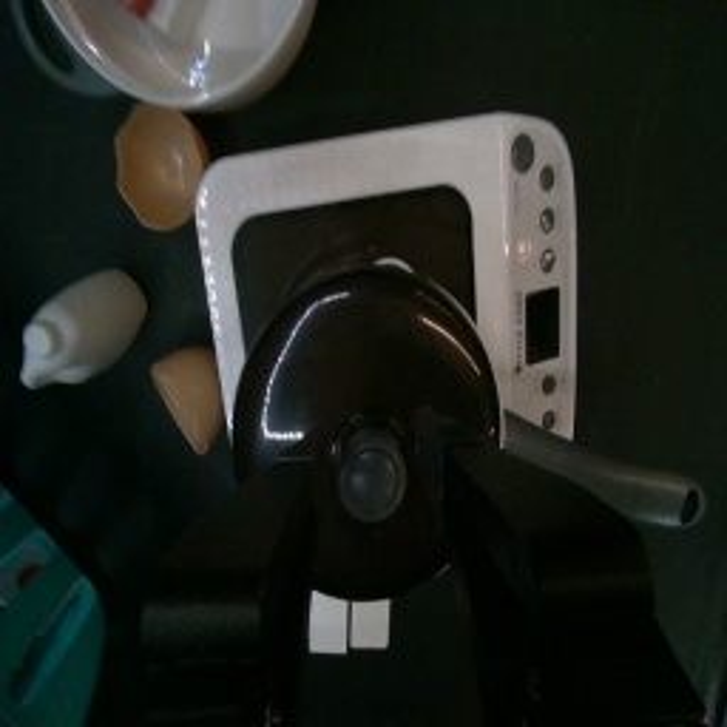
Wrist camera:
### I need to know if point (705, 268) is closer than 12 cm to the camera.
no

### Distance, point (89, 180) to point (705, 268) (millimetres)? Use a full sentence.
Going straight from point (89, 180) to point (705, 268) covers 392 mm.

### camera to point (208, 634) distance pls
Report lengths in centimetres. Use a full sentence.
From the viewpoint of this photo, point (208, 634) is 6.9 cm away.

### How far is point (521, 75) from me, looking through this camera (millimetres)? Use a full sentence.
The distance from the camera to point (521, 75) is 261 mm.

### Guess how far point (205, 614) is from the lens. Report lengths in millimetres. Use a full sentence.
The distance from the camera to point (205, 614) is 69 mm.

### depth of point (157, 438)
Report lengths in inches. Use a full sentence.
The camera is separated from point (157, 438) by 12.1 in.

